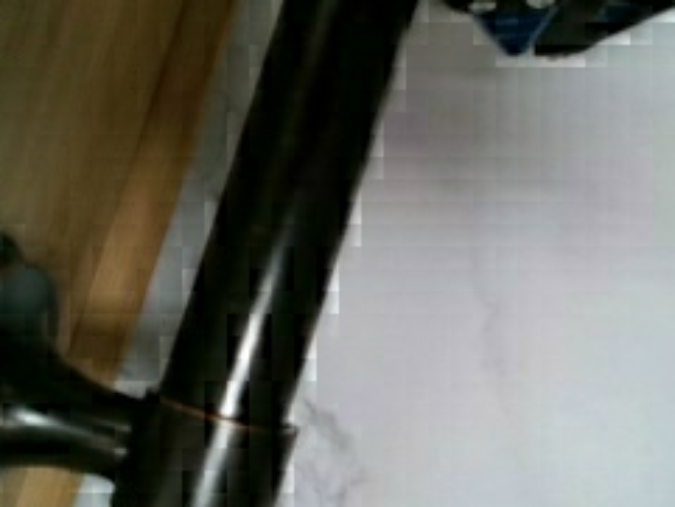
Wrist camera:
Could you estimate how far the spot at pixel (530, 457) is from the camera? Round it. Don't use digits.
twenty-three centimetres

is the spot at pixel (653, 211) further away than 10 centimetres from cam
yes

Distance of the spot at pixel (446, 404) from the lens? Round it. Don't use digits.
twenty-three centimetres

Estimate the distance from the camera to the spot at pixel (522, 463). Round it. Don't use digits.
twenty-three centimetres

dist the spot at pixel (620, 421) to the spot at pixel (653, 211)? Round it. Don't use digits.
six centimetres

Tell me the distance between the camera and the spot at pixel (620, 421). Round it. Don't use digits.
twenty-three centimetres

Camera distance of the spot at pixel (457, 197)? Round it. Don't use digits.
twenty-four centimetres

